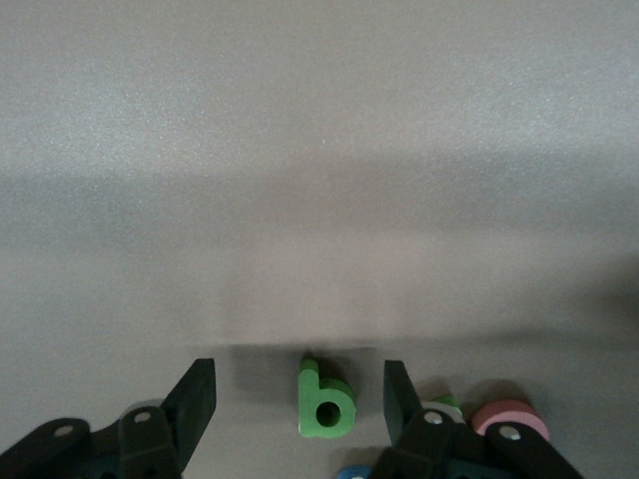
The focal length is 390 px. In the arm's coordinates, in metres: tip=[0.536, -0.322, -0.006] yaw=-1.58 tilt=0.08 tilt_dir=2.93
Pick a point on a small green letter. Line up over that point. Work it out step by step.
Small green letter: at (326, 399)
Spot straight below the gripper: (298, 390)
Error right in the image ≈ 0.012 m
Error up in the image ≈ -0.001 m
Image right, in the arm's axes = (cos(yaw), sin(yaw)) = (cos(-1.58), sin(-1.58)) = (-0.009, -1.000)
Image up, in the arm's axes = (-sin(yaw), cos(yaw)) = (1.000, -0.009)
Move = error right × image right + error up × image up = 0.012 × (-0.009, -1.000) + (-0.001) × (1.000, -0.009) = (-0.001, -0.012) m
New position = tip + move = (0.536, -0.322) + (-0.001, -0.012) = (0.535, -0.334) m
Length of the move = √((-0.001)² + (-0.012)²) = 0.012 m
Lined up already (within 0.02 m)? 0.012 < 0.02, so yes
